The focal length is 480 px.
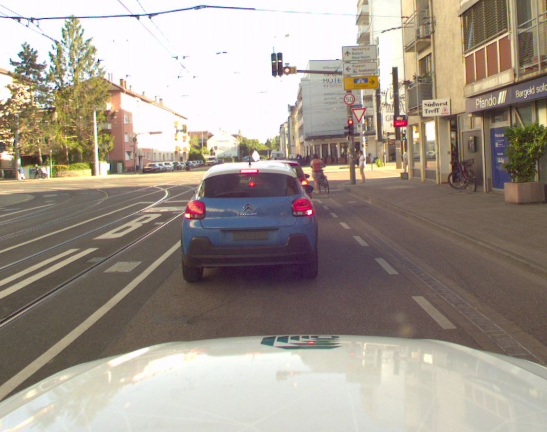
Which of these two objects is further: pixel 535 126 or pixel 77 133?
pixel 77 133

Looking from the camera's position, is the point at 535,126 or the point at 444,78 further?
the point at 444,78

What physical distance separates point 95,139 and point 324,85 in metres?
34.0

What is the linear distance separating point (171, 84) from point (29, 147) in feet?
65.9

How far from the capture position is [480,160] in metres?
15.0

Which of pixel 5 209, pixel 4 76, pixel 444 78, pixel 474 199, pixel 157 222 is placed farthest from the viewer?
pixel 4 76

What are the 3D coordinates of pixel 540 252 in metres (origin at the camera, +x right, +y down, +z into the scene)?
(3.65, 0.47, 6.49)

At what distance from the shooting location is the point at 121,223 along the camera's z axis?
39.2 ft

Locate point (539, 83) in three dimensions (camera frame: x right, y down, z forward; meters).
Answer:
(6.01, -2.93, 10.22)

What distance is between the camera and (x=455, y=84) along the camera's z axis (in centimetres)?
1620

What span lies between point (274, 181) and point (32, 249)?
17.9 feet

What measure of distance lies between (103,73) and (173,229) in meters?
56.2

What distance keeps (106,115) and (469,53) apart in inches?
2275

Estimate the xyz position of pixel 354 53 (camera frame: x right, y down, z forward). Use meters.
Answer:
(3.96, -7.82, 22.30)

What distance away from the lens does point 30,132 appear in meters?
57.9

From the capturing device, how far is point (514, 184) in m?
11.1

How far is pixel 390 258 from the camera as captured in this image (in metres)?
7.20

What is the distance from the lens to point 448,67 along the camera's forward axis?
16.8 meters

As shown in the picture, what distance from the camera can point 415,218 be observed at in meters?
10.8

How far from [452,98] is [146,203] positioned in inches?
458

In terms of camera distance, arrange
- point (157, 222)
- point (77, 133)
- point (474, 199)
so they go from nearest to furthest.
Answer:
point (157, 222) < point (474, 199) < point (77, 133)

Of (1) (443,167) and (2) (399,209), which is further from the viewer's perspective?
(1) (443,167)

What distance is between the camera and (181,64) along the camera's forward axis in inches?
743
